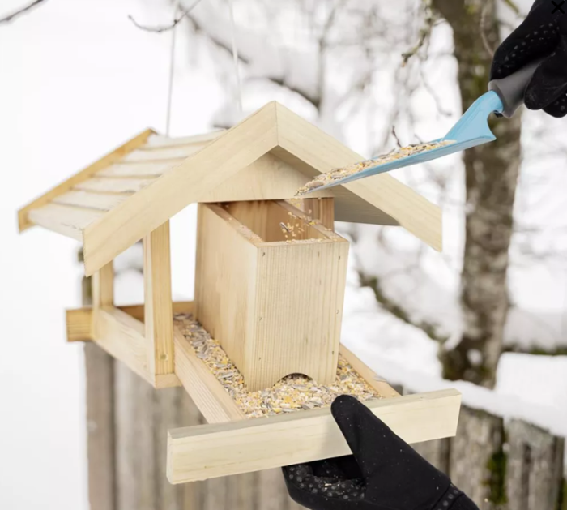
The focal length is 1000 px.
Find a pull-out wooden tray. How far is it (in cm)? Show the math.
Position in the image: (274, 432)
Opposite edges: (70, 338), (453, 432)
Apparent size = √((453 − 70)² + (432 − 338)²) = 394 px
Real size ≈ 29.8 cm
Distance from the camera = focal length × real size ÷ apparent size = 1000 × 29.8 ÷ 394 = 75.6 cm
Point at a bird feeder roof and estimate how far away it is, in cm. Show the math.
Position in the image: (216, 177)
Opposite edges: (19, 212), (436, 206)
Apparent size = √((436 − 19)² + (212 − 206)²) = 417 px
Real size ≈ 35.7 cm
Distance from the camera = focal length × real size ÷ apparent size = 1000 × 35.7 ÷ 417 = 85.6 cm
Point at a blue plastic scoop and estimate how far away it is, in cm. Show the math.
Position in the image: (463, 127)
Opposite edges: (301, 194), (539, 62)
Apparent size = √((539 − 301)² + (194 − 62)²) = 272 px
Real size ≈ 20.4 cm
Distance from the camera = focal length × real size ÷ apparent size = 1000 × 20.4 ÷ 272 = 75.0 cm
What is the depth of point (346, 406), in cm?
74.0
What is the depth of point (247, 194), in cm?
87.8
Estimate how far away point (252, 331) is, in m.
0.839
